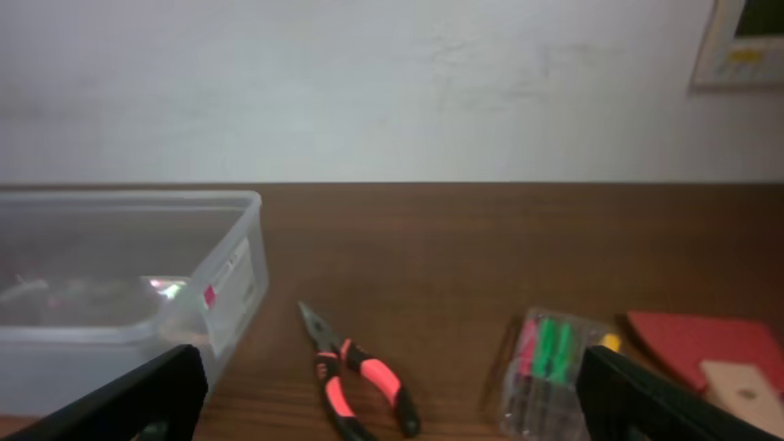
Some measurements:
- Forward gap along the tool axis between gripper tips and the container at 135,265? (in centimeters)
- I'd say 29.1 cm.
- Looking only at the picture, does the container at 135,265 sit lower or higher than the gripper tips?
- The container at 135,265 is higher in the picture.
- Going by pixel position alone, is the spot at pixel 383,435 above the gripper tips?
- No.
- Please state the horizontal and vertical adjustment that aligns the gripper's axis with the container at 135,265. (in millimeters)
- It's 274 mm to the left and 150 mm down in the gripper's frame.
